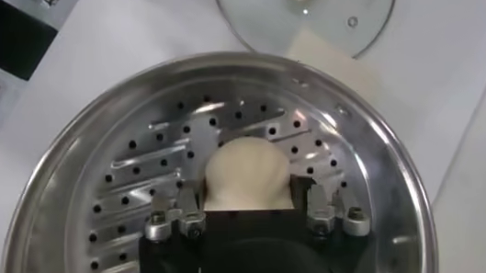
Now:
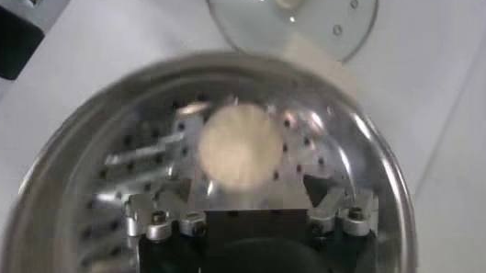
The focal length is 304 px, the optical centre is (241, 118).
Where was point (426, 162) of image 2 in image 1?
[450, 158]
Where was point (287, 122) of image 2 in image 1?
[297, 123]
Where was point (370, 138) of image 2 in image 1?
[385, 138]
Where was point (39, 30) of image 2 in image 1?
[55, 31]
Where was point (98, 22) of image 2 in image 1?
[106, 21]
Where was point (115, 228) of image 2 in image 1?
[122, 232]
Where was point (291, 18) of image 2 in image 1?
[305, 11]
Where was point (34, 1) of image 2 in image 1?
[50, 2]
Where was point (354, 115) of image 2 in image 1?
[367, 114]
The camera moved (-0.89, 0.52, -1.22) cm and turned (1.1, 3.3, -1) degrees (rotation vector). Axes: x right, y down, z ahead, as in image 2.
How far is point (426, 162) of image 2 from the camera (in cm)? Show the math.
Match in image 1: (450, 158)
Lens distortion: small
Corrected for the turn = (450, 158) rotated by (-1.1, -3.3, 1) degrees = (425, 166)
Disparity in y = 166 − 162 = 4 px, too small to triangulate
Estimated depth ≈ 48.8 cm
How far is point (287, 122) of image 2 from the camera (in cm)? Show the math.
Match in image 1: (297, 123)
Lens distortion: small
Corrected for the turn = (297, 123) rotated by (-1.1, -3.3, 1) degrees = (279, 130)
Disparity in x = 279 − 287 = -8 px, too small to triangulate
Estimated depth ≈ 27.7 cm
